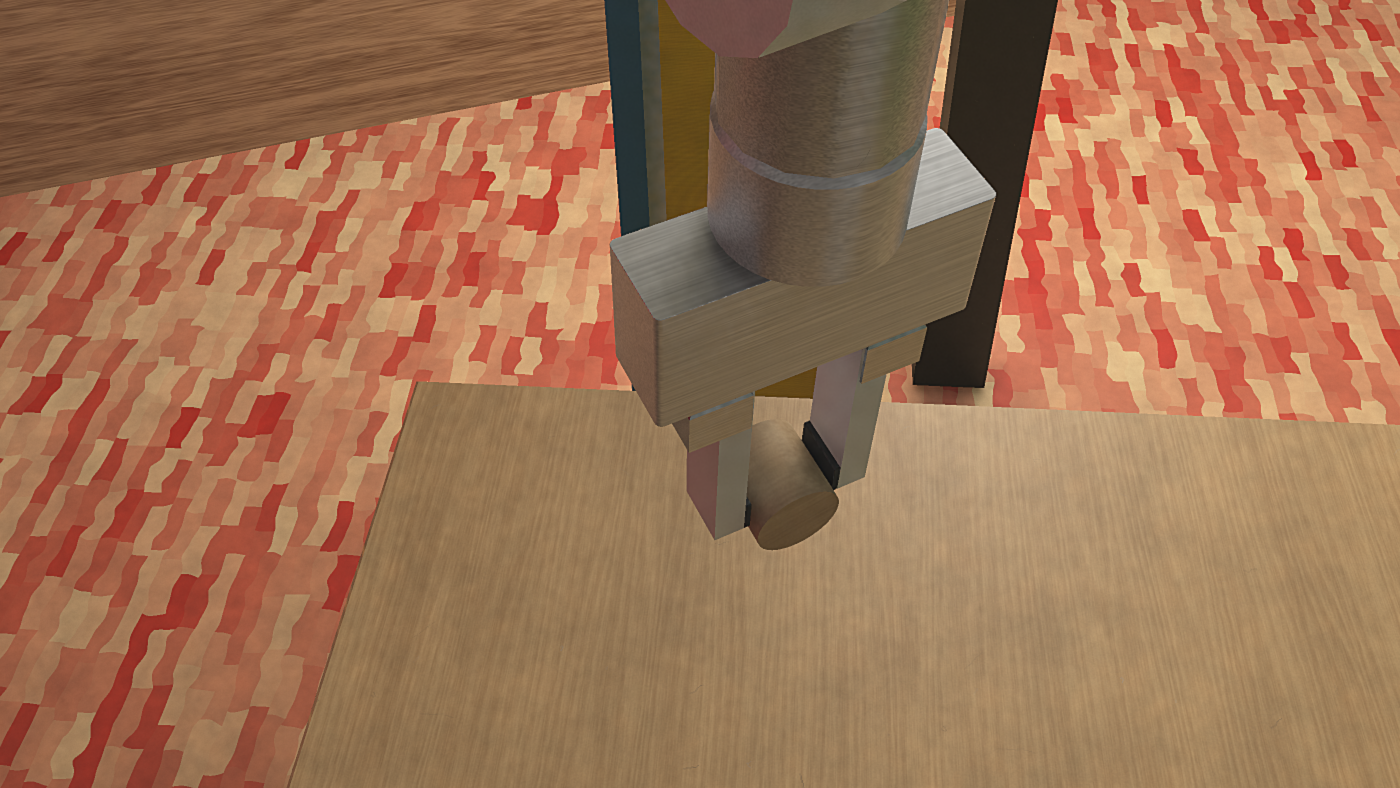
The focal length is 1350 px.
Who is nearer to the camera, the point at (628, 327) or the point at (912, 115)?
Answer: The point at (912, 115).
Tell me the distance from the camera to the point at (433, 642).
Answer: 63 cm.
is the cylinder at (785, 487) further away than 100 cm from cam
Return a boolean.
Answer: False
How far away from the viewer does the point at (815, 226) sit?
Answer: 33 cm.
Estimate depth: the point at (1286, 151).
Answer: 240 cm.
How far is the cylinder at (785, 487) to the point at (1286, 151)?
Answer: 224 cm.
